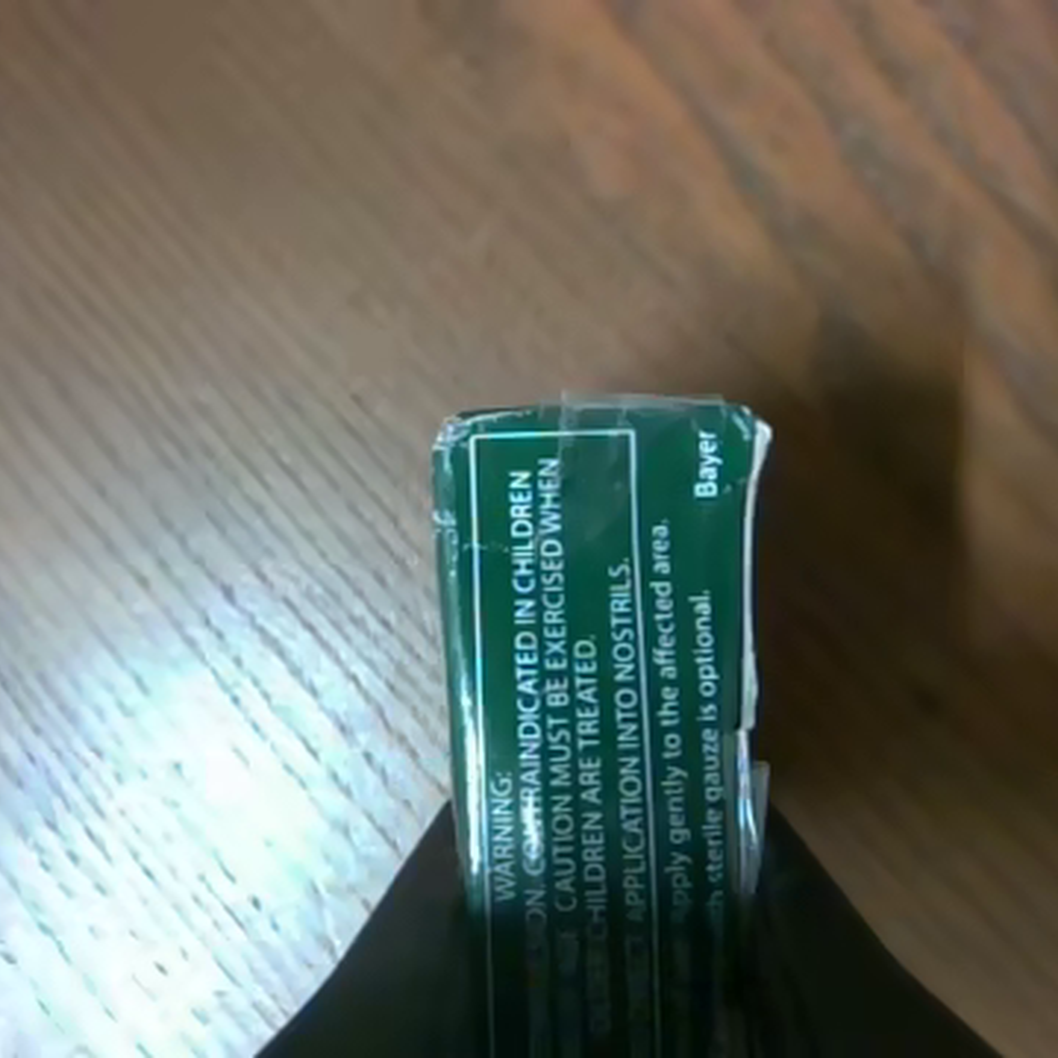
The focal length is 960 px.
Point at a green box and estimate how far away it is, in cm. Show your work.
Position in the image: (603, 648)
Endpoints: (451, 728), (750, 728)
Apparent span = 750 − 451 = 299 px
Physical span ≈ 2.4 cm
Distance = focal length × physical span ÷ apparent span = 960 × 2.4 ÷ 299 = 7.7 cm
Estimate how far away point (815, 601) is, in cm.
13.6
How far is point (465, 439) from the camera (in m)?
0.075
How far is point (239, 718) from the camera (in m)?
0.144
